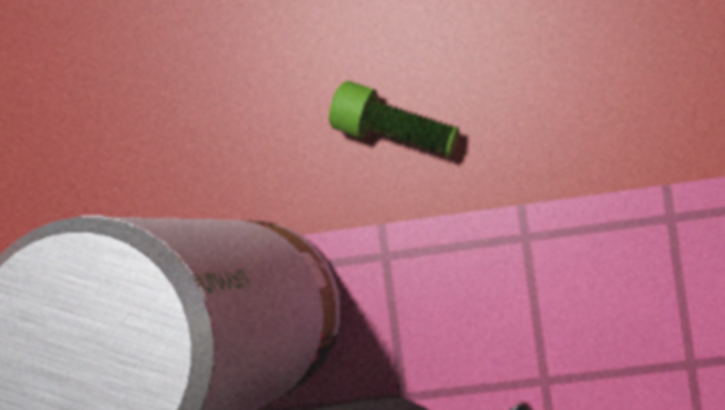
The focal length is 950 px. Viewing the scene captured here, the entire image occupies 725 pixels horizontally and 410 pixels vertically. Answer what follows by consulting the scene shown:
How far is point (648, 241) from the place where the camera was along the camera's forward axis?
326 mm

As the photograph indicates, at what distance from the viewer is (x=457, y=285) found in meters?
0.342

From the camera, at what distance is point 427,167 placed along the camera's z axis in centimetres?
34.8

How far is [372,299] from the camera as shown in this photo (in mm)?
350

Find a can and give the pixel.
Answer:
[142,336]

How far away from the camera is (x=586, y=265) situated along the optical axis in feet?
1.086

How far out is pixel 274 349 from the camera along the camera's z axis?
0.926 ft

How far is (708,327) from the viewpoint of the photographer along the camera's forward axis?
1.049 feet
